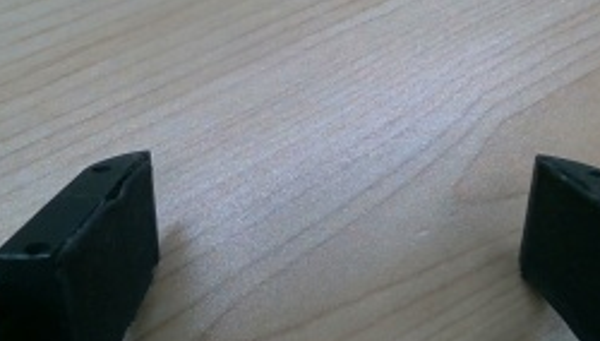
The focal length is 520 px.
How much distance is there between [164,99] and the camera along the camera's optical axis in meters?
0.12

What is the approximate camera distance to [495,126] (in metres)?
0.12

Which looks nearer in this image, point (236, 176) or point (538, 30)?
point (236, 176)

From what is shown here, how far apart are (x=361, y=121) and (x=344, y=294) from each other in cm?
4.0

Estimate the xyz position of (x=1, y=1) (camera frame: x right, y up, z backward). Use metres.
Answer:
(-0.079, 0.045, -0.134)

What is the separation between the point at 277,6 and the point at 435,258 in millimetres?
75

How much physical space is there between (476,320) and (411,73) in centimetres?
5.8

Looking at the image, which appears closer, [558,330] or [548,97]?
[558,330]

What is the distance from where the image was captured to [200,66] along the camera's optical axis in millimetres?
125

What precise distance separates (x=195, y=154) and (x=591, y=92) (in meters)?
0.09

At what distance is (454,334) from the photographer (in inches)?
3.84

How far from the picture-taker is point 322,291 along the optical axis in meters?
0.10

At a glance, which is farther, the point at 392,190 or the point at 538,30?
the point at 538,30

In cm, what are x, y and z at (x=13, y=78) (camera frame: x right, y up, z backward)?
(-6.9, 2.2, -12.3)

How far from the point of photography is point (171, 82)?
0.12 metres

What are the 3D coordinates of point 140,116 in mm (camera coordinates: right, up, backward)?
(-37, 12, -118)

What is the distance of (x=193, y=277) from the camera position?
3.99 inches

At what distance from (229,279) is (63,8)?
86mm

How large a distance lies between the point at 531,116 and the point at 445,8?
1.46 inches

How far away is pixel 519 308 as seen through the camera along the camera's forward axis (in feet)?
0.33

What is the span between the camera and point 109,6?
0.13 metres
